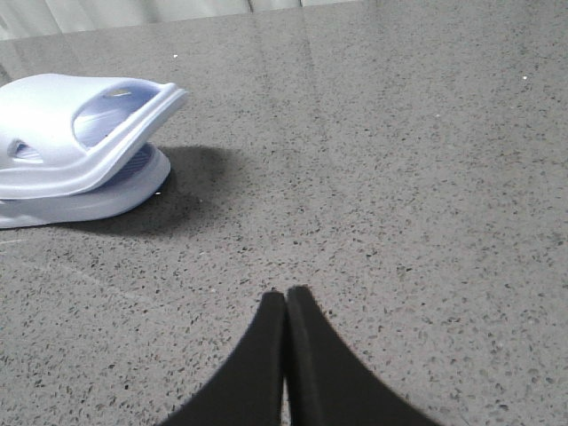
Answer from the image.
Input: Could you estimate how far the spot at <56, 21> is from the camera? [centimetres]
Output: Around 77.4 cm.
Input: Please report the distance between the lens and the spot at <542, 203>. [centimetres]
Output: Its depth is about 23.9 cm.
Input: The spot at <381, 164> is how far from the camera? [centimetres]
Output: About 29.5 cm from the camera.
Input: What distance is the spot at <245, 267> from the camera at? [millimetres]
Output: The spot at <245, 267> sits about 255 mm away.
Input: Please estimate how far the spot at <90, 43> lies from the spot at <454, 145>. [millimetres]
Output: Somewhere around 603 mm.
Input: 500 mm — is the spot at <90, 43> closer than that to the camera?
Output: no
